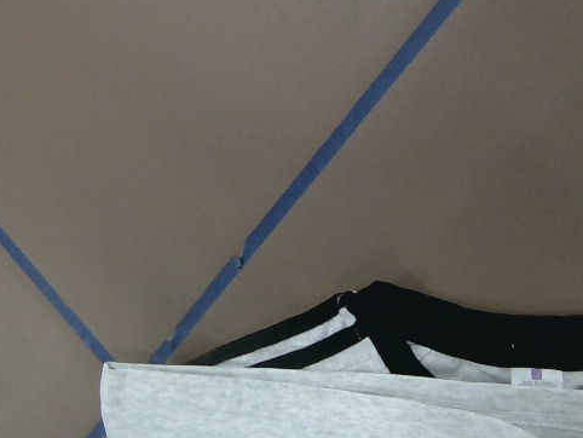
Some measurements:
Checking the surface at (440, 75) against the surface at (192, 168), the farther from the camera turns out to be the surface at (192, 168).
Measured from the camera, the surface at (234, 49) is 35.9cm away.
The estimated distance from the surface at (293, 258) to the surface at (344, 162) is 6.7cm.
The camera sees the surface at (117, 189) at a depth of 39.7cm.
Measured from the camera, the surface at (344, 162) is 33.2cm away.
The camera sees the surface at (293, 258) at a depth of 34.6cm.
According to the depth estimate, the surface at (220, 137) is 36.4cm from the camera.
